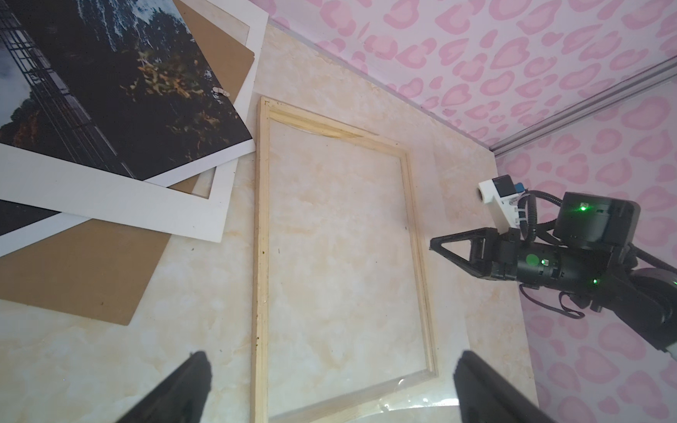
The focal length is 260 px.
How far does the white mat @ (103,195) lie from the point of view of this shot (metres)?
Roughly 0.270m.
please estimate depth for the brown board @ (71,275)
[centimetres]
Its depth is about 24.4cm.
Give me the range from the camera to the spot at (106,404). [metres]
Close to 0.235m.
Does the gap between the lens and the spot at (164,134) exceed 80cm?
No.
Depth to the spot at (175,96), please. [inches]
It's about 13.5in away.
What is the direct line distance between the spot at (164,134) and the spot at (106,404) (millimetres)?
Around 278mm, point to point.
